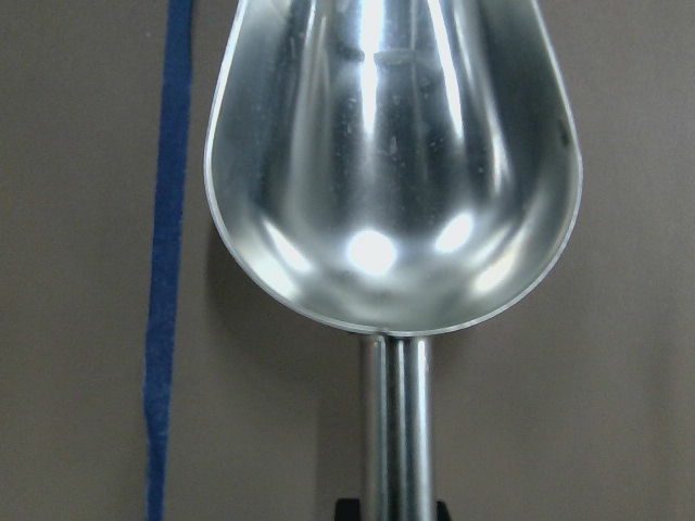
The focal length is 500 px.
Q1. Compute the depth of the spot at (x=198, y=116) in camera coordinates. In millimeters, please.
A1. ~175 millimeters

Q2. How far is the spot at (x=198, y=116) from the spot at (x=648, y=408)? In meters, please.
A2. ~0.200 meters

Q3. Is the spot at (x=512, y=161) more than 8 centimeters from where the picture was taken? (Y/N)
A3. Y

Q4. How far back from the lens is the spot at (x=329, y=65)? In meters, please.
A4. ~0.157 meters

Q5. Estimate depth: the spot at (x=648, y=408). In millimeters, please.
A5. ~193 millimeters

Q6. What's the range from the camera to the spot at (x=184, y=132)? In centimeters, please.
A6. ~17.5 centimeters

